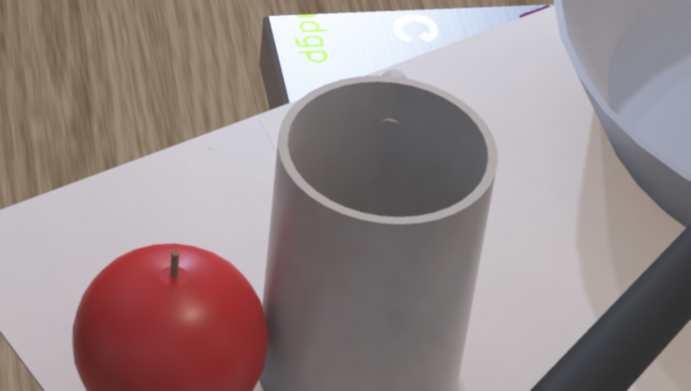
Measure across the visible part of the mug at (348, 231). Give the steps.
True size: about 6.7 cm
Endpoints: (269, 224), (482, 244)
Apparent size = sqrt((482 - 269)^2 + (244 - 224)^2) = 214 px
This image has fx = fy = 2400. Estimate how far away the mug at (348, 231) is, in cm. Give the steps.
Distance from the camera = focal length * true size / apparent size = 2400 * 6.7 / 214 = 75.1 cm
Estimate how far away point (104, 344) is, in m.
0.751
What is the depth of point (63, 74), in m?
2.072
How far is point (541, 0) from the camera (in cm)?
220.7
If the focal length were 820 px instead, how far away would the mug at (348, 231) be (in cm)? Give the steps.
Distance from the camera = focal length * true size / apparent size = 820 * 6.7 / 214 = 25.7 cm
